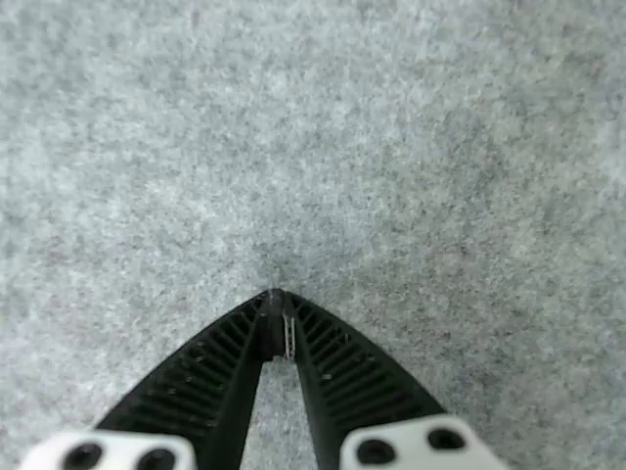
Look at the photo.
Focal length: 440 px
### distance from camera to point x=283, y=202? I need it in inches.
5.8 inches

### Identify whichever of point x=254, y=284 and point x=424, y=440 lies farther from the camera.
Point x=254, y=284

### How far off is point x=301, y=210 from point x=254, y=284? I need it in inches.
1.2 inches

